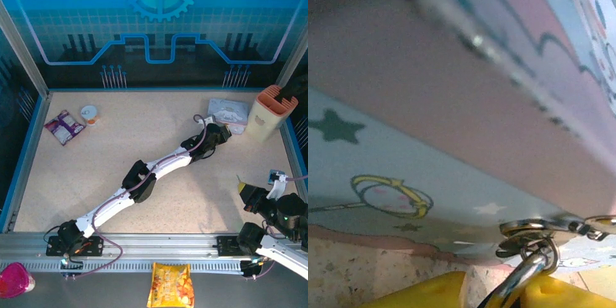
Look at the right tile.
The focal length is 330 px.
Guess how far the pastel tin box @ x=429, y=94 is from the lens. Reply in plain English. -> Along the camera's viewing axis, the pastel tin box @ x=429, y=94 is 34 millimeters out.
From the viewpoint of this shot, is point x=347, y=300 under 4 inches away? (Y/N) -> Y
